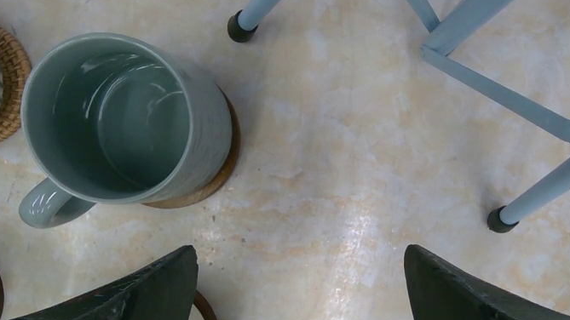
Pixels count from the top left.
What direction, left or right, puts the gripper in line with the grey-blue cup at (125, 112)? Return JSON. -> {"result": "left"}
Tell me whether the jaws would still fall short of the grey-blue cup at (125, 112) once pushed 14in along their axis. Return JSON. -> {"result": false}
